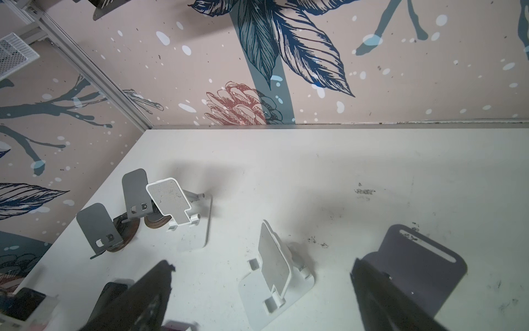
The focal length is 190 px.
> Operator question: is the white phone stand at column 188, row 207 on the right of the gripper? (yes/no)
No.
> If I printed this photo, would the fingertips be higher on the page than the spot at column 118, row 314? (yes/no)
Yes.
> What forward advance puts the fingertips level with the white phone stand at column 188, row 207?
21.6 cm.
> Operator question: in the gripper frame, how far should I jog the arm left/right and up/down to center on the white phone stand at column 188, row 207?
14.4 cm to the left, 13.8 cm down.
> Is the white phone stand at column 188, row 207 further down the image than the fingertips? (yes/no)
No.
